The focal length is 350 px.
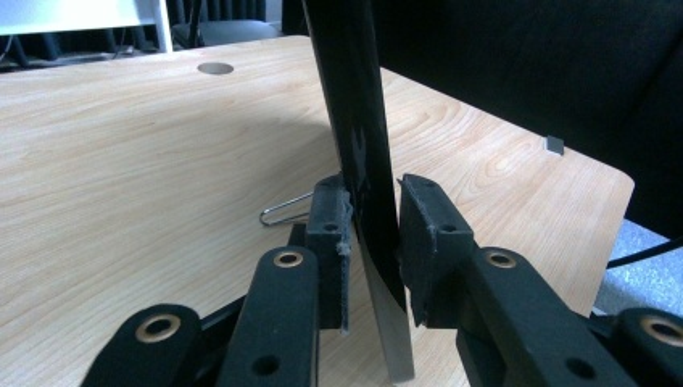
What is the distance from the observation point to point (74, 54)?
1.811 metres

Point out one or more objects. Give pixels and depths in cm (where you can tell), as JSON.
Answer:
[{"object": "bent wire clip", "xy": [282, 212]}, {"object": "thin black board", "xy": [360, 121], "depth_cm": 8.6}]

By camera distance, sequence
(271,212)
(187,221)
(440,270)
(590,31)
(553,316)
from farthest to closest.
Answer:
(590,31) → (271,212) → (187,221) → (440,270) → (553,316)

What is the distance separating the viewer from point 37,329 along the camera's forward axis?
18.7 centimetres

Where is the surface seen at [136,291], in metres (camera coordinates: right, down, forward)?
(-0.126, 0.059, 0.213)

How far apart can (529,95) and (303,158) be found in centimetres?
109.1

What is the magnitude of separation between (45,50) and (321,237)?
2.272m

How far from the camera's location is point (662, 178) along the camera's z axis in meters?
1.015

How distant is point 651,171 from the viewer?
1.026 metres

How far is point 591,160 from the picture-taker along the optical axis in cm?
43.6

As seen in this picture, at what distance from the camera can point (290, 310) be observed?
0.058 m

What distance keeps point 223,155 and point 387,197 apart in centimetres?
27.4

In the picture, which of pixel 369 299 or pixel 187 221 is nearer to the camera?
pixel 369 299

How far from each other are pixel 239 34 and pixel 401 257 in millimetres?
1214

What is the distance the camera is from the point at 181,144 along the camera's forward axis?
0.342m

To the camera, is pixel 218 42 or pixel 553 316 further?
pixel 218 42

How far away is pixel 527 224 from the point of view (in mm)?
318

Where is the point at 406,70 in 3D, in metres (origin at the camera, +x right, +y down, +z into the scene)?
(0.269, -0.515, 1.448)
